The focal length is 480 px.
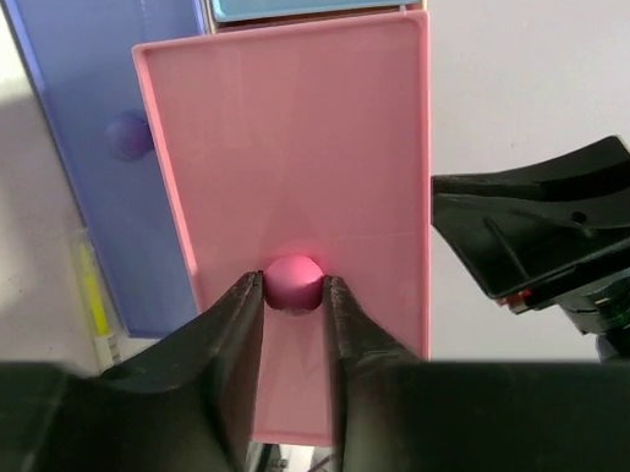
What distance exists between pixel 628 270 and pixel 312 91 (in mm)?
221

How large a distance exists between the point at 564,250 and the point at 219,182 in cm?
19.5

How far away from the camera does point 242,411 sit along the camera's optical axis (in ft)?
0.327

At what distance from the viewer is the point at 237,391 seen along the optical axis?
9.2 centimetres

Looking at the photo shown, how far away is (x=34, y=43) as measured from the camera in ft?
0.628

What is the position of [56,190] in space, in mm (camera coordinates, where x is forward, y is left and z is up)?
(207, 113, 20)

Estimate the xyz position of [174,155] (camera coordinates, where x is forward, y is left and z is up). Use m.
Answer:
(0.143, 0.042, 0.024)

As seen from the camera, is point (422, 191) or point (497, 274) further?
point (497, 274)

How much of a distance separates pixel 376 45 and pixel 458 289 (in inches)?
22.15

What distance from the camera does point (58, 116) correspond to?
20.4 centimetres

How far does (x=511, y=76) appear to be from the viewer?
0.537 m

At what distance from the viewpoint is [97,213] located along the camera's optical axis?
225mm

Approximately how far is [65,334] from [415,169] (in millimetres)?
169

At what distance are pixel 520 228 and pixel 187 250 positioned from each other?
17.8 cm

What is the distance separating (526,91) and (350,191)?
487 mm

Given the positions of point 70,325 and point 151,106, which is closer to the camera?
point 151,106

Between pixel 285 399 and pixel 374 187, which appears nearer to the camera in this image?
pixel 374 187

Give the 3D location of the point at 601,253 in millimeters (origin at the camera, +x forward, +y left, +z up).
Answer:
(251, -150, -9)

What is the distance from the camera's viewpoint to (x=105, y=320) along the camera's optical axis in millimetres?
236

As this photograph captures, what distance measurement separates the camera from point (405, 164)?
0.432 feet

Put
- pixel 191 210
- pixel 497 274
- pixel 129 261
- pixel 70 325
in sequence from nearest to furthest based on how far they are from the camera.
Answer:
pixel 191 210
pixel 70 325
pixel 129 261
pixel 497 274

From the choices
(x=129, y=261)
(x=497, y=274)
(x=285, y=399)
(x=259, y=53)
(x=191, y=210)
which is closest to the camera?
(x=259, y=53)

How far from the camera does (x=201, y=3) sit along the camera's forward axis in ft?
0.584
